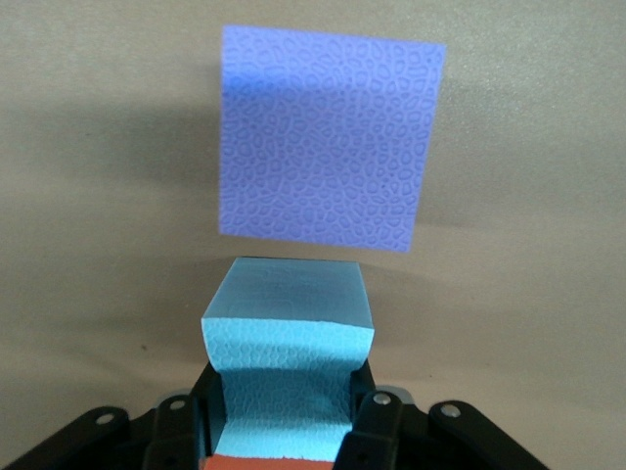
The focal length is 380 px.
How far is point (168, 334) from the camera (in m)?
0.206
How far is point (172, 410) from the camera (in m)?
0.114
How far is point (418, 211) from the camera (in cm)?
17.6
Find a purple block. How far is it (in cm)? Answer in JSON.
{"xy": [327, 152], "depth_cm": 16.9}
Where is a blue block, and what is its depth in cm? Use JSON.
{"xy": [287, 372], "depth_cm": 13.9}
